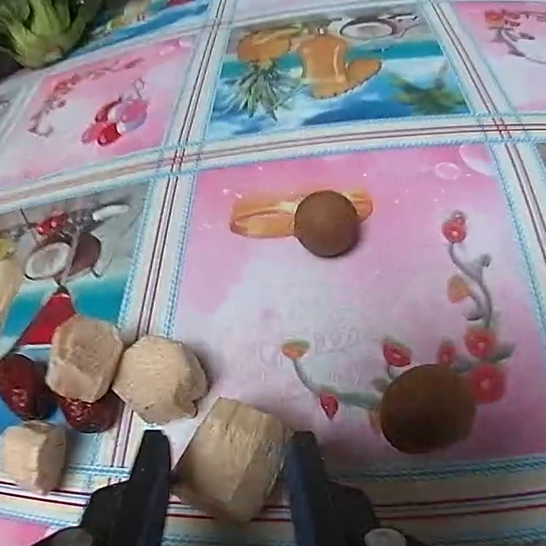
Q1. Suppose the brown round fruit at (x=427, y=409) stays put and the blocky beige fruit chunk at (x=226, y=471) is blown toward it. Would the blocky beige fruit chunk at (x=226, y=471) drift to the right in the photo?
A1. yes

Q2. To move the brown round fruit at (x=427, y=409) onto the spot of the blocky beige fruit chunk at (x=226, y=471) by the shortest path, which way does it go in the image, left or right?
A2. left

